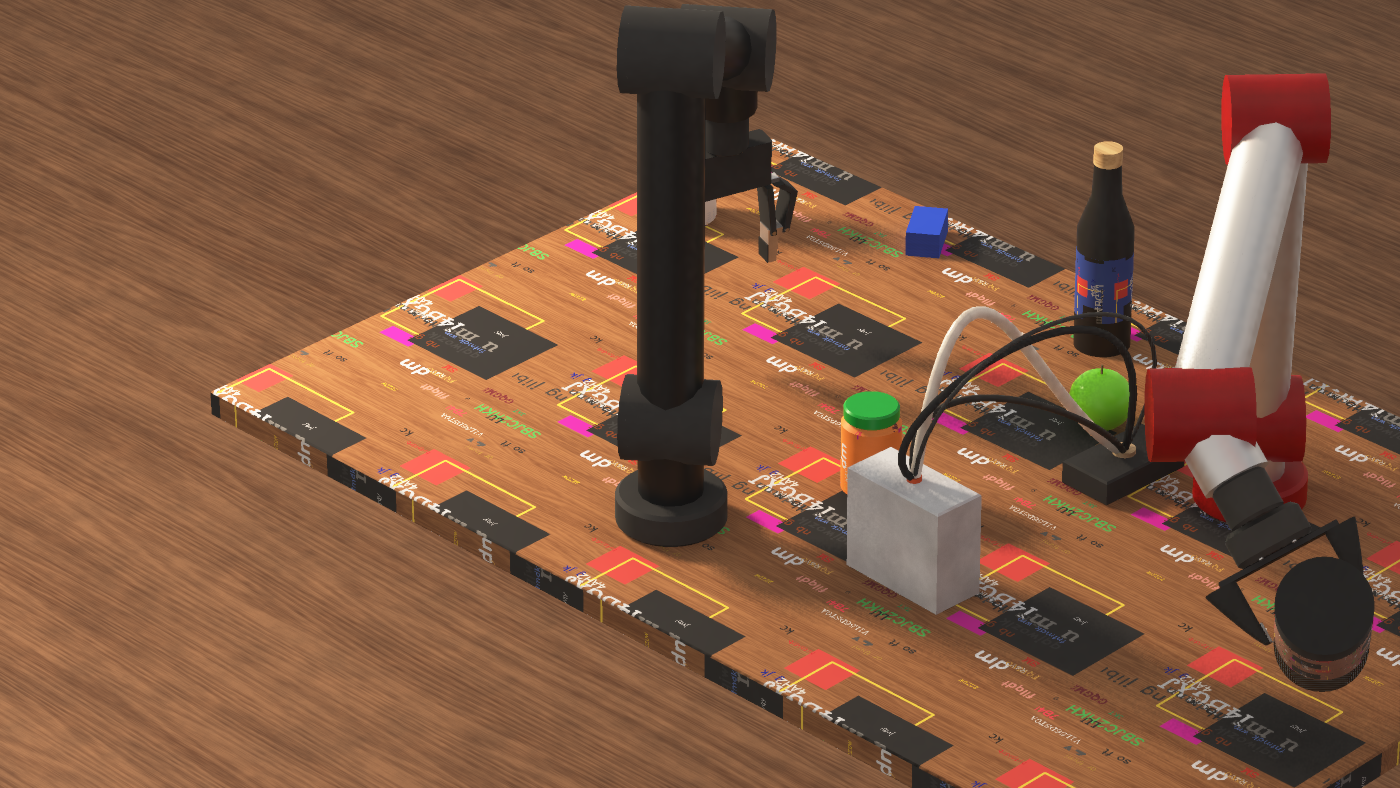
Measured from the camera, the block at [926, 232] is 590 cm away.
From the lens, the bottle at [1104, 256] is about 566 cm away.
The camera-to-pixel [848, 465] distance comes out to 545 cm.
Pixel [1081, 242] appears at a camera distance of 567 cm.
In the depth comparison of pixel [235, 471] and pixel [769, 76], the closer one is pixel [769, 76].
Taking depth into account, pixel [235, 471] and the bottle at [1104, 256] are 180 cm apart.
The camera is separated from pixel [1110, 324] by 570 cm.
